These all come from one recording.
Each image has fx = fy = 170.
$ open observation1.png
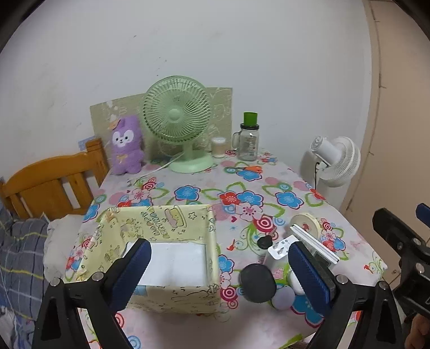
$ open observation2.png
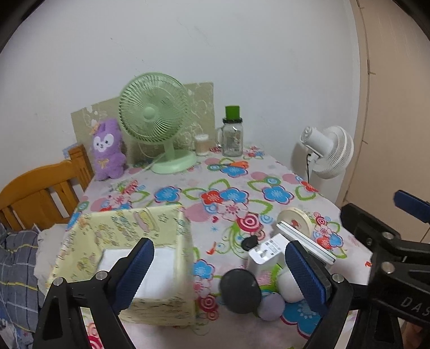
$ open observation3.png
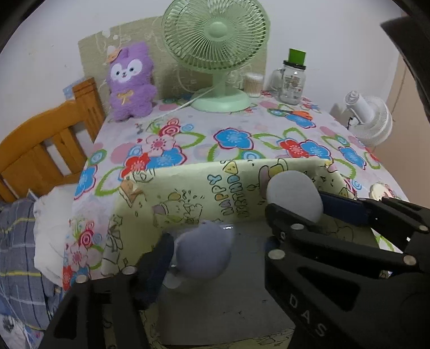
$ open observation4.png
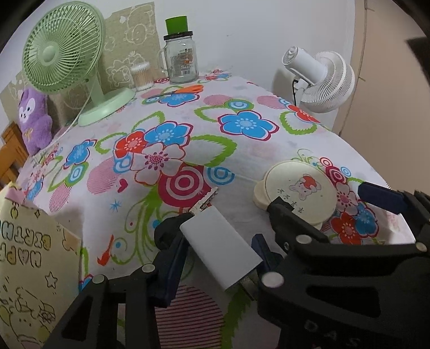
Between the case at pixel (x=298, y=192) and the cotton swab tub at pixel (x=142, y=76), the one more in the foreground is the case.
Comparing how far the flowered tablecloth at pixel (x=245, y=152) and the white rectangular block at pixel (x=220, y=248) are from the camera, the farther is the flowered tablecloth.
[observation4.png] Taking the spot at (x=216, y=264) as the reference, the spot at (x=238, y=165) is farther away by 10cm.
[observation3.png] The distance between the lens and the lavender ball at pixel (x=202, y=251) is 11cm.
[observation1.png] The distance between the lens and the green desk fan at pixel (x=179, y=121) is 47cm.
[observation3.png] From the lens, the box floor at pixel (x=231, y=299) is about 14cm away.
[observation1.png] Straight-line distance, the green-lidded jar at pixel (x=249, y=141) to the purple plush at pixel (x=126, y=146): 46cm.
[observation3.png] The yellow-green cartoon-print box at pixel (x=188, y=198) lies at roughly 15cm from the camera.
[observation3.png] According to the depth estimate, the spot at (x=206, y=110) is 43cm from the camera.
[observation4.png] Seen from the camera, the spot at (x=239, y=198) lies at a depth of 15cm.
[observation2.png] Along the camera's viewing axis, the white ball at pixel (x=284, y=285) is 20cm out.
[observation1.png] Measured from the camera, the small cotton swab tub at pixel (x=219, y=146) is 70cm away.
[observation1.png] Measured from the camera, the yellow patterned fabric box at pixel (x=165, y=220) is 29cm away.
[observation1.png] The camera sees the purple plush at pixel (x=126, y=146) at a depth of 57cm.
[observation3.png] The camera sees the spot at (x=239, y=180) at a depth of 15cm.
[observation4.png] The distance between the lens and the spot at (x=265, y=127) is 23cm.
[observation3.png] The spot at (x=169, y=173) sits 13cm from the camera.
